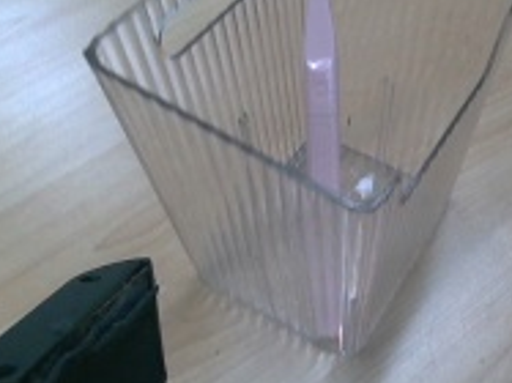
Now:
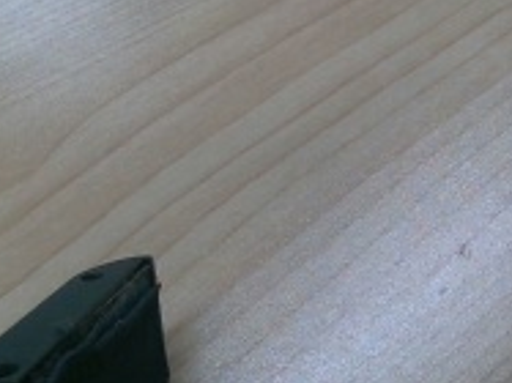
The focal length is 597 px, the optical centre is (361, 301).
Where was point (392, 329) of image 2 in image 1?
out of view
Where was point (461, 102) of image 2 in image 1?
out of view
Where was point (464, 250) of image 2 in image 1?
out of view
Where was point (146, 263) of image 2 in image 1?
on the gripper
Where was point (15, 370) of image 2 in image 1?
on the gripper
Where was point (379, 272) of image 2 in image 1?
out of view
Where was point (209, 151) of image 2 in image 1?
out of view
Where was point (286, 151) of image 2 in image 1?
out of view
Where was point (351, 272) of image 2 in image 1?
out of view
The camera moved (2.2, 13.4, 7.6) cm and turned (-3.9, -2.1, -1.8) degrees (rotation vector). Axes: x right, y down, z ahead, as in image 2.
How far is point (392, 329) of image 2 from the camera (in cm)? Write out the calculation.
In image 1: out of view, so can't triangulate
Estimated depth ≈ 10.8 cm
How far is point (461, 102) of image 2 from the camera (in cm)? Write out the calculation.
In image 1: out of view, so can't triangulate
Estimated depth ≈ 13.0 cm
